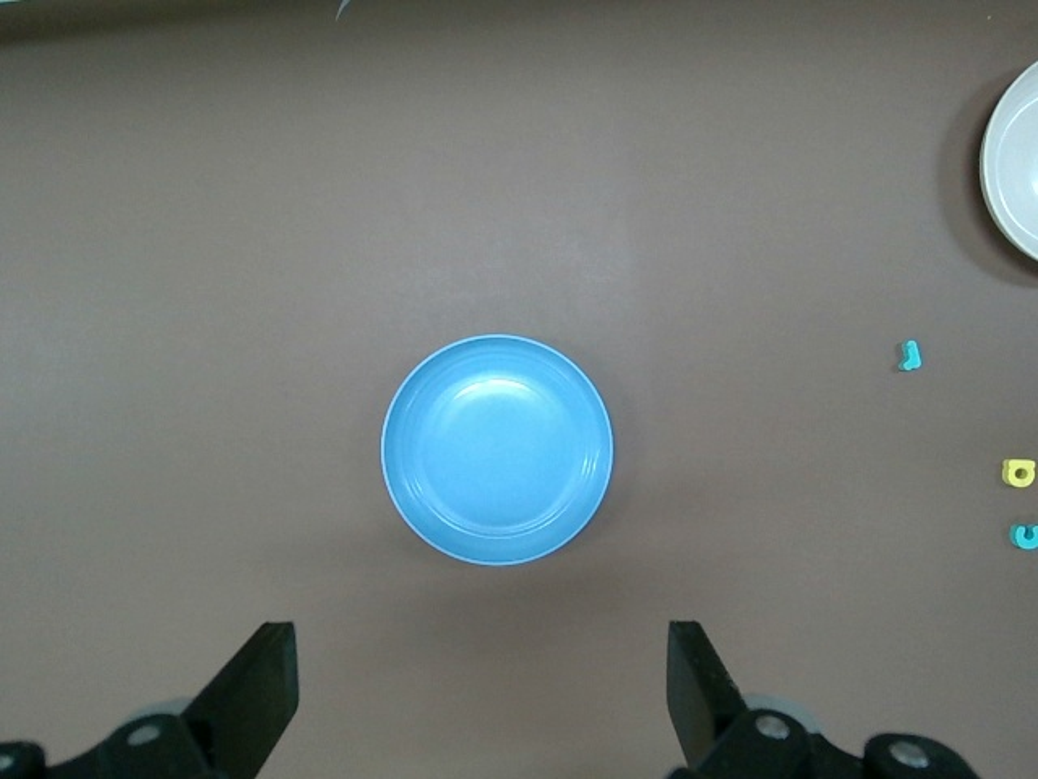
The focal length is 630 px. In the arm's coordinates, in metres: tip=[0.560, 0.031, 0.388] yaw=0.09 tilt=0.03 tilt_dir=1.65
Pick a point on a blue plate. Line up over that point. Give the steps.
Blue plate: at (495, 434)
Going straight down, the gripper lands at: (513, 440)
Gap right in the picture ≈ -0.015 m
Gap up in the picture ≈ 0.006 m
Picture right, in the arm's axes = (cos(yaw), sin(yaw)) = (cos(0.09), sin(0.09)) = (0.996, 0.090)
Picture up, in the arm's axes = (-sin(yaw), cos(yaw)) = (-0.090, 0.996)
Move = gap right * picture right + gap up * picture up = -0.015 * (0.996, 0.090) + 0.006 * (-0.090, 0.996) = (-0.015, 0.005) m
Target = tip + move = (0.560, 0.031) + (-0.015, 0.005) = (0.545, 0.036) m
Length of the move = sqrt((-0.015)^2 + 0.005^2) = 0.016 m
Lined up before the move (within 0.02 m)? 0.016 < 0.02, so yes
